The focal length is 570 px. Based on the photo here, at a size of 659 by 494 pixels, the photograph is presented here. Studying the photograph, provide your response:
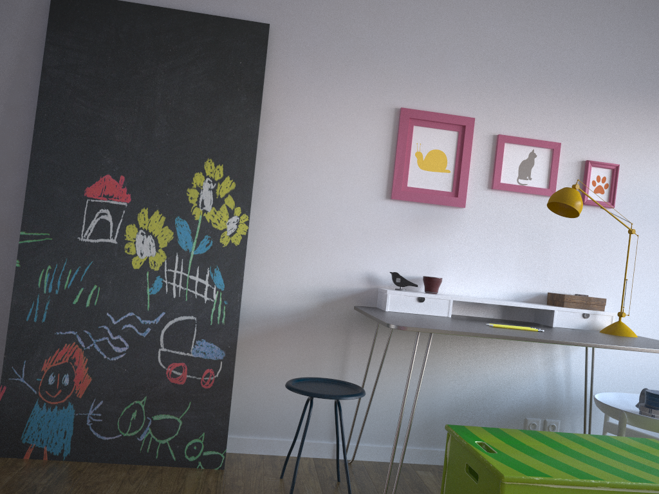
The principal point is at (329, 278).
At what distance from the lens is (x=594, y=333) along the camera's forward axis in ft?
8.34

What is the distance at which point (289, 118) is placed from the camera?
2686 mm

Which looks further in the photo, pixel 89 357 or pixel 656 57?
pixel 656 57

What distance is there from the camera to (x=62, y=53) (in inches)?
98.1

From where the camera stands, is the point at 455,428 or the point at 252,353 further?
the point at 252,353

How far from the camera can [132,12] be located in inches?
100

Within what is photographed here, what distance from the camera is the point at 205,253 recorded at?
99.4 inches

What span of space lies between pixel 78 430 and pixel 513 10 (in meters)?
2.81

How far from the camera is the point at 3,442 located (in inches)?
93.2

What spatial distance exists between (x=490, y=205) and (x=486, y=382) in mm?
884

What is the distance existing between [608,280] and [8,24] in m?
3.09

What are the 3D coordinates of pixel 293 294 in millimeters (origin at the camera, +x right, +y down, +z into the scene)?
(-171, 79, 2721)

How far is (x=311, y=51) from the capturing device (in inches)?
106

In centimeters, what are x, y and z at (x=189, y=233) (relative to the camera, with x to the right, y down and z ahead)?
(-62, -20, 252)

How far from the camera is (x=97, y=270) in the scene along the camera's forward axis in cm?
246

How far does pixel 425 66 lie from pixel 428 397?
5.30 feet

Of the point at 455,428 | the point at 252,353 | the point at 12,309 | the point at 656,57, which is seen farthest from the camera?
the point at 656,57

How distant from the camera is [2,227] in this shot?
254 centimetres

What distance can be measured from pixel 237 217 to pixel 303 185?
14.4 inches

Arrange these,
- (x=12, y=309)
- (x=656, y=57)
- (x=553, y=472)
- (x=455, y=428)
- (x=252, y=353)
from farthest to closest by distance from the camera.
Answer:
(x=656, y=57) > (x=252, y=353) > (x=12, y=309) > (x=455, y=428) > (x=553, y=472)

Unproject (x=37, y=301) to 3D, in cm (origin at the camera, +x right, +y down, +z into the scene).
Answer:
(-124, 10, 242)

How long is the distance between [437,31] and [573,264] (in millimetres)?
1339

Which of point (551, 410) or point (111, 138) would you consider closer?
point (111, 138)
